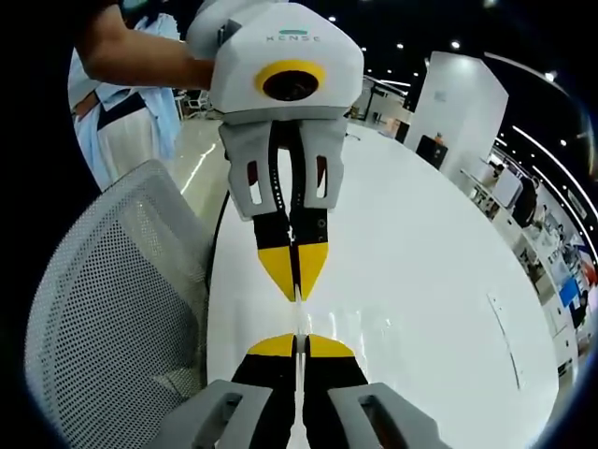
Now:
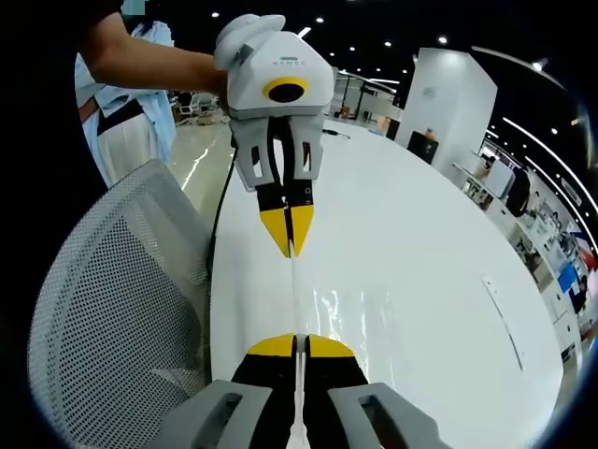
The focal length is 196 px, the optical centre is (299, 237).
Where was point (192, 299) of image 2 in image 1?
[190, 304]
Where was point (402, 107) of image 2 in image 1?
[412, 110]
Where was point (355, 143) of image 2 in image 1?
[364, 145]
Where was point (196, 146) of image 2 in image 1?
[204, 140]
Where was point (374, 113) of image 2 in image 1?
[383, 115]
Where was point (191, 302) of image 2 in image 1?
[189, 306]
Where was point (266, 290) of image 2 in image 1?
[266, 298]
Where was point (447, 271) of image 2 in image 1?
[450, 284]
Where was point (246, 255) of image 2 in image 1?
[247, 261]
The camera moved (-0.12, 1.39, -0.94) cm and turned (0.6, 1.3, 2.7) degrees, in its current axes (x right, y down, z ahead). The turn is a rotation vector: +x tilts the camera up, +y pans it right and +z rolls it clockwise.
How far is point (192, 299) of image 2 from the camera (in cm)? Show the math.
Match in image 1: (190, 304)
Lens distortion: too large to triangulate
Depth ~ 21.6 cm
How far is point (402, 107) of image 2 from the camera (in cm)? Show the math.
Match in image 1: (412, 110)
Lens distortion: too large to triangulate
Depth ~ 223.0 cm
